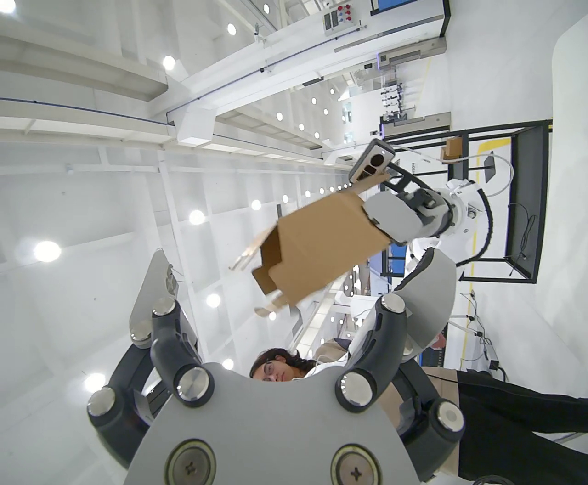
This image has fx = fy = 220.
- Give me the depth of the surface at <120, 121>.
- 2360 millimetres
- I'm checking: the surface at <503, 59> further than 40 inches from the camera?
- yes
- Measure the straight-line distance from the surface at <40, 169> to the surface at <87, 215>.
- 609 millimetres
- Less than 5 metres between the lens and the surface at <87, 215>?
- yes
